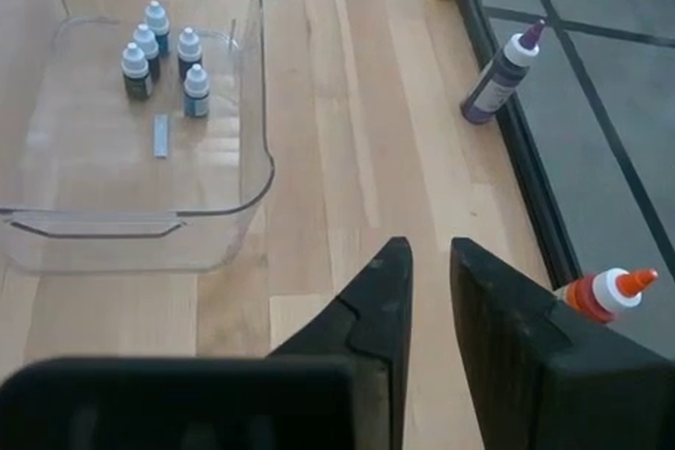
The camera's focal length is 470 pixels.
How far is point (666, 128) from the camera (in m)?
2.059
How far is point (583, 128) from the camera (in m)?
1.877
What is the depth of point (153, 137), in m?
0.366
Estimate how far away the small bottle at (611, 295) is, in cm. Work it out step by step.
Actual span ≈ 2.8 cm
Edge pixels: (601, 272), (619, 314)
Span in the image = √((619 - 601)² + (314 - 272)²) = 46 px
Depth = focal length × actual span / span in the image = 470 × 2.8 / 46 = 28.6 cm
